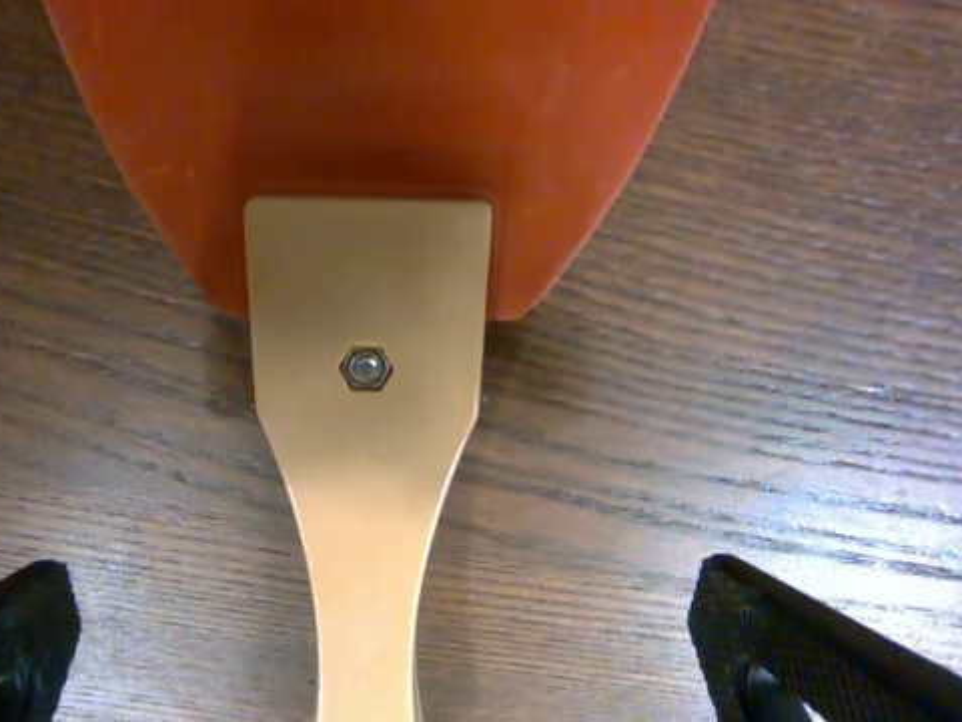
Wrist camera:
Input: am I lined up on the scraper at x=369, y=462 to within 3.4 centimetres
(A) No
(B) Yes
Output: B
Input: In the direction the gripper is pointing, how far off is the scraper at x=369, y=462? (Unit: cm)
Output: 1.3 centimetres
